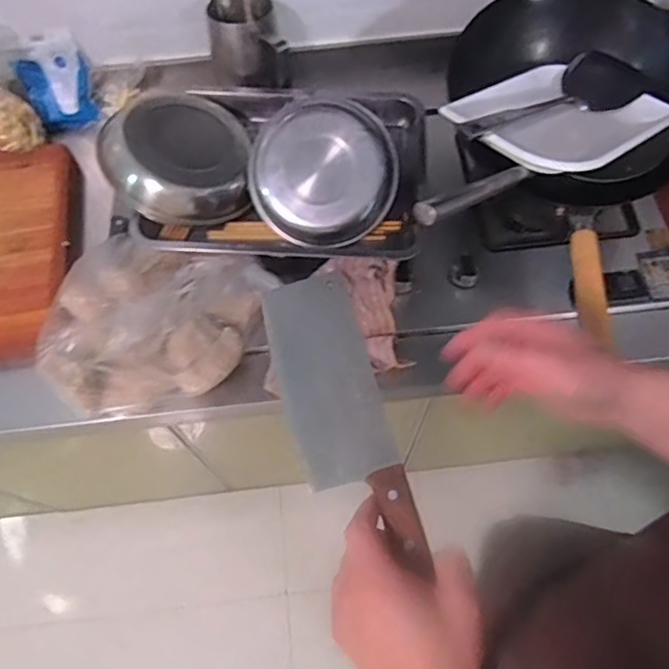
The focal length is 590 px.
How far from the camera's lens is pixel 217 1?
34.17 inches

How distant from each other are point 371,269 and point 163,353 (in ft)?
0.970

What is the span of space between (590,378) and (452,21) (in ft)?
2.408

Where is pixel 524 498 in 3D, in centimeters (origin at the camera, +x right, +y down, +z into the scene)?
(44.1, 38.1, 137.4)

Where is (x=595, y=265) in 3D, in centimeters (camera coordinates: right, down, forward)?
(31.7, -8.4, 71.6)

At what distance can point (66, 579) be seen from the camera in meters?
1.410

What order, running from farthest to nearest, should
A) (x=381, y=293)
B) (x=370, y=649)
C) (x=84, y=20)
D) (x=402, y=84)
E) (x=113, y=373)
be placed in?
(x=402, y=84) > (x=84, y=20) > (x=381, y=293) > (x=113, y=373) > (x=370, y=649)

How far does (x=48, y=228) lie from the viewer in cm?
84.8

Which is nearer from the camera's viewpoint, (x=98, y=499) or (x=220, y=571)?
(x=98, y=499)

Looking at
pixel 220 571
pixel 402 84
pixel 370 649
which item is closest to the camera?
pixel 370 649

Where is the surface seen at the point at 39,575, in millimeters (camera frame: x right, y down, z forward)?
(-702, 574, 1403)

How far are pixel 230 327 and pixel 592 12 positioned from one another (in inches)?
25.58

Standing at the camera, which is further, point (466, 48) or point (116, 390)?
point (466, 48)

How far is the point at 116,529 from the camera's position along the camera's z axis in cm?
140.3

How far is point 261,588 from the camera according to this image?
4.603 ft

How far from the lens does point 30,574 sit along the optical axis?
4.605 feet

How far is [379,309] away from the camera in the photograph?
2.609 ft

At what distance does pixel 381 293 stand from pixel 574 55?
44.8 cm

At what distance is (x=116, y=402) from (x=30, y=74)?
581 mm

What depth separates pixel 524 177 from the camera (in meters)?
0.738

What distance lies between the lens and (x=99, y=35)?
917 mm

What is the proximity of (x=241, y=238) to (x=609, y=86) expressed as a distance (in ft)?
1.990

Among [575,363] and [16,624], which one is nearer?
[575,363]
